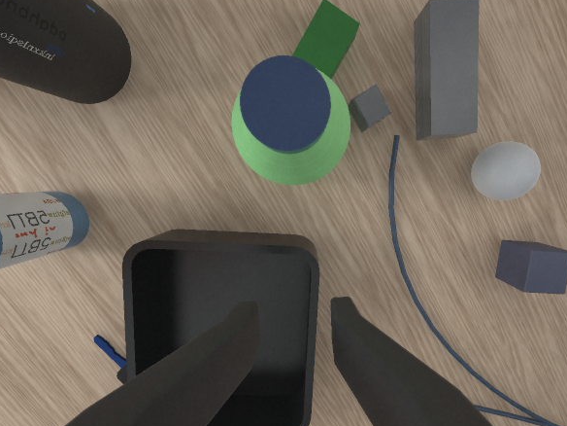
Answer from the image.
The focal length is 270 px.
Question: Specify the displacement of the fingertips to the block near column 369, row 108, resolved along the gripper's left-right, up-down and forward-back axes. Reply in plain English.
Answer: Estimate: 1.8 in to the right, 4.5 in up and 3.0 in forward.

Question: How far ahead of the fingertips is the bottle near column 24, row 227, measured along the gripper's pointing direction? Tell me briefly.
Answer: Close to 1.9 in.

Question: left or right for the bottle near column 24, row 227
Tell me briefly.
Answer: Going by the photo, left.

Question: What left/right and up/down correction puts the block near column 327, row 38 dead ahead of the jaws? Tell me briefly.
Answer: Roughly 0.7 in to the right and 6.3 in up.

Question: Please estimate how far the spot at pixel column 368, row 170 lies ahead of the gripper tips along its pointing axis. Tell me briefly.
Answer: Still 4.0 in.

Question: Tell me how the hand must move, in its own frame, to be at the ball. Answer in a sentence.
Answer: Travel 5.4 in to the right, 2.8 in up and 2.5 in forward.

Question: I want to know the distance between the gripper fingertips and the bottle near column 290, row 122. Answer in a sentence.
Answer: It measures 3.4 in.

